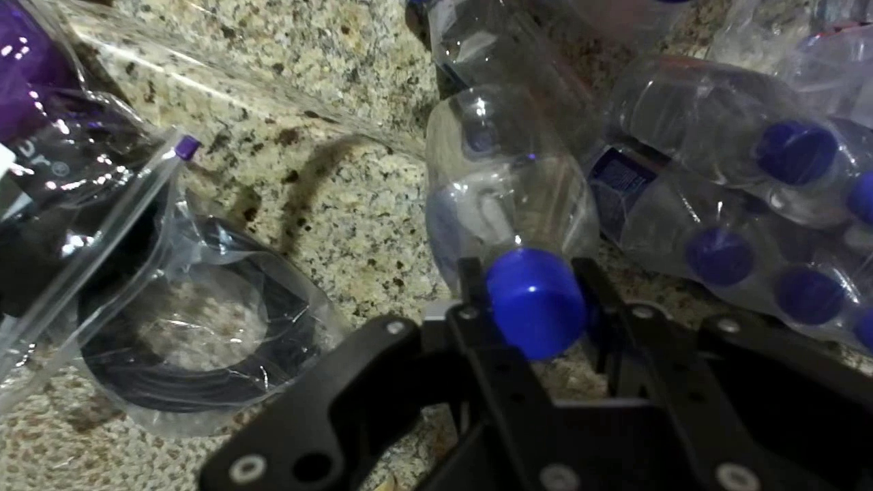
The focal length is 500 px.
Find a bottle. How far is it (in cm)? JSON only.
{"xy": [510, 215], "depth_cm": 17.1}
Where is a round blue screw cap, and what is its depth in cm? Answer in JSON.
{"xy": [537, 302], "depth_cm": 14.0}
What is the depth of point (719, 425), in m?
0.08
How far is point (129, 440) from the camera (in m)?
0.37
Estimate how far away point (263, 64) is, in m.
0.37
